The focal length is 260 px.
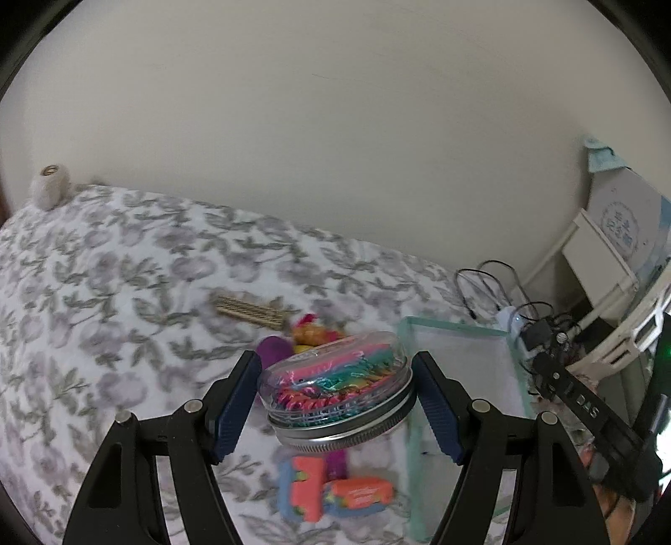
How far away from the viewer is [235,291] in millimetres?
319

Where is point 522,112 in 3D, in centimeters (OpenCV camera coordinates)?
(32.5, -30.4, 27.5)

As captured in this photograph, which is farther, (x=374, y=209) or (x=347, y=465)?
(x=374, y=209)

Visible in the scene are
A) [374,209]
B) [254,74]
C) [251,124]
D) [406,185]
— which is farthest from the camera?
[374,209]

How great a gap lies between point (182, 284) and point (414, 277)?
0.37 metres

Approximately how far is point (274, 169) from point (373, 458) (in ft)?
1.47

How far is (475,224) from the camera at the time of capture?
1.499ft

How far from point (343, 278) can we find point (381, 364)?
29.2cm

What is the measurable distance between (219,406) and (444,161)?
0.45m

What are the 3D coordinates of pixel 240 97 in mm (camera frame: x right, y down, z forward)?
(-150, -304, 309)

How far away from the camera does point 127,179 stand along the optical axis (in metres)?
0.39

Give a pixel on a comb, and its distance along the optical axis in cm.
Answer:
(252, 312), 29.3 cm

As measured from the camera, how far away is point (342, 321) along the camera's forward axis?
13.24 inches

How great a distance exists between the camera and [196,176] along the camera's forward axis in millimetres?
405

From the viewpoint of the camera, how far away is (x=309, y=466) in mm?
198

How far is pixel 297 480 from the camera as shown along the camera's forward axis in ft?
0.61

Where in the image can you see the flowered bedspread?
[105, 285]

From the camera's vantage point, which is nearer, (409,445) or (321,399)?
(321,399)

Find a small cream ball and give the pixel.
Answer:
[49, 187]

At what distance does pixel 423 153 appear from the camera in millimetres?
369

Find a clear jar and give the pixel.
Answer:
[336, 390]
